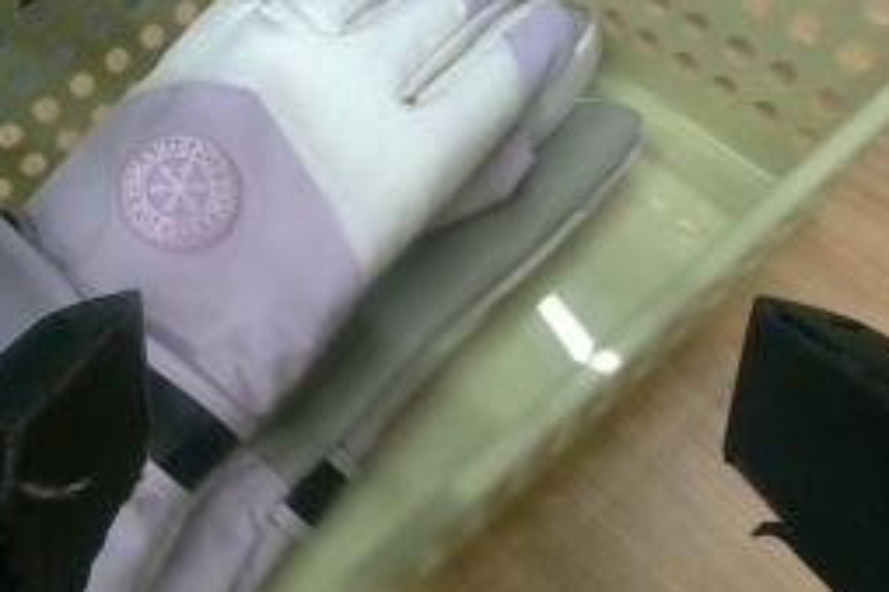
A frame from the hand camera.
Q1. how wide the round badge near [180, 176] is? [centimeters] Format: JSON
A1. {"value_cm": 2.8}

